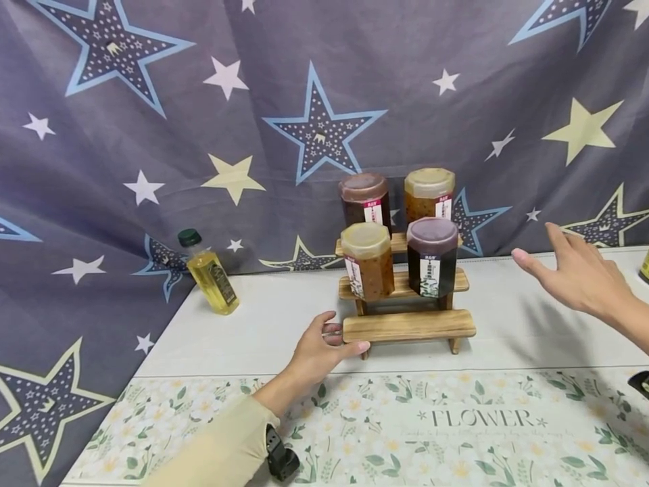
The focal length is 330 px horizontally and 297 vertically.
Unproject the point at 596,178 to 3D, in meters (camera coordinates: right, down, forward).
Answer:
(0.453, -0.121, 0.508)

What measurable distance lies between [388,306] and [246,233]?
334mm

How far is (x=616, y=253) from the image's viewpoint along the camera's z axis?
599mm

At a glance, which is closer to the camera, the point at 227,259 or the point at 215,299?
the point at 215,299

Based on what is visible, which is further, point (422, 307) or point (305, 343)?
point (422, 307)

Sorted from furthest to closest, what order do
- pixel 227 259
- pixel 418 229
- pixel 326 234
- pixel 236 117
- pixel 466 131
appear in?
1. pixel 227 259
2. pixel 326 234
3. pixel 236 117
4. pixel 466 131
5. pixel 418 229

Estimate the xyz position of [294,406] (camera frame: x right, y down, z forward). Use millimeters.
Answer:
(-41, 258, 470)

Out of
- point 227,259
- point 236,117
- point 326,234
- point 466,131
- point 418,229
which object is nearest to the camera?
point 418,229

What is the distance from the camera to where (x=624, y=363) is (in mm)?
421

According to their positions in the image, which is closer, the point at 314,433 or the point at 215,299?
the point at 314,433

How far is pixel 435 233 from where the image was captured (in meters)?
0.411

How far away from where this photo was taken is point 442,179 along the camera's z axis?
0.430m

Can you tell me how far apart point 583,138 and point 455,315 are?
1.244 feet

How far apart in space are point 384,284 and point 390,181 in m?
0.202

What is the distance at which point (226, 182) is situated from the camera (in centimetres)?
61.5

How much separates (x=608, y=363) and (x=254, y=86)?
2.221ft

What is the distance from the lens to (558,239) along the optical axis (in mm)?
398

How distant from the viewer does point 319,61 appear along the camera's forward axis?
1.461 ft

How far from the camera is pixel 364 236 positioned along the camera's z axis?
16.73 inches

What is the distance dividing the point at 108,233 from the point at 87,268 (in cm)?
6.4

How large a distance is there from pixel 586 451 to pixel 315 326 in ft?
1.185

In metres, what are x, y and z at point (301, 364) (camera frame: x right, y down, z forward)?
(-0.028, 0.167, 0.409)

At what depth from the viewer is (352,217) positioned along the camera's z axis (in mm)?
482
